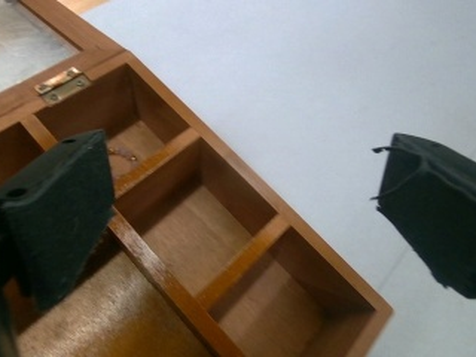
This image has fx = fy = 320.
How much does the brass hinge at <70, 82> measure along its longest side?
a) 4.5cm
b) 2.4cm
b

